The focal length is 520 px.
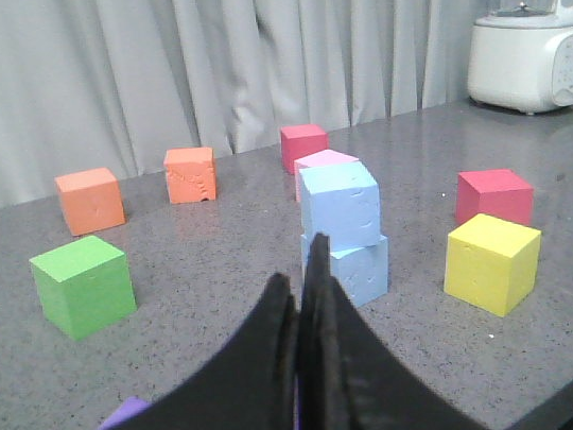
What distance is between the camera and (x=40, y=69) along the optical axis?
704 millimetres

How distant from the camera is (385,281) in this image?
1.621 ft

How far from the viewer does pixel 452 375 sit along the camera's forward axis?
401 millimetres

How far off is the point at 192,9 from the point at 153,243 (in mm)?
366

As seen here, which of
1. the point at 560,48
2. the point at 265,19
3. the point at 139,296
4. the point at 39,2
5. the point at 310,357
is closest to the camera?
the point at 310,357

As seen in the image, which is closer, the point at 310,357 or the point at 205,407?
the point at 205,407

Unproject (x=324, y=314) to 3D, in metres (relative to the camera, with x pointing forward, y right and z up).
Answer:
(0.099, 0.007, -0.019)

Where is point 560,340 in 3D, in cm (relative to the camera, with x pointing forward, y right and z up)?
(42.7, 22.6, -10.3)

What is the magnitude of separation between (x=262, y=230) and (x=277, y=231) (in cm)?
1.9

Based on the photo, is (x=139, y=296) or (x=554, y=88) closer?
(x=139, y=296)

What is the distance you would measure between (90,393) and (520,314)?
0.361 metres

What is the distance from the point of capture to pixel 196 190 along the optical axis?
28.01 inches

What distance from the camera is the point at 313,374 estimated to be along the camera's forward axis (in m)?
0.097

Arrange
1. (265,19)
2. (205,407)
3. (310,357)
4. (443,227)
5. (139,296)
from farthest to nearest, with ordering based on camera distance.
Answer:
(265,19) > (443,227) > (139,296) > (310,357) > (205,407)

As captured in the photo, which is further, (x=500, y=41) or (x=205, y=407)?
(x=500, y=41)

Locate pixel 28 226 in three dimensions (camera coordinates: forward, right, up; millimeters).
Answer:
(680, -327, -14)

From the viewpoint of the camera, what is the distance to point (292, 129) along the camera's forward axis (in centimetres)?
80.6

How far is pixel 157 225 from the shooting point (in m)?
0.659

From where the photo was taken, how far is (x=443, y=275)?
52.2cm

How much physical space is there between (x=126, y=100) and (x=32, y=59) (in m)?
0.127

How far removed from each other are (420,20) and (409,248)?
630 mm

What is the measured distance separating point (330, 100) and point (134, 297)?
609 mm

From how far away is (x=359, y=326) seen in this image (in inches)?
3.79
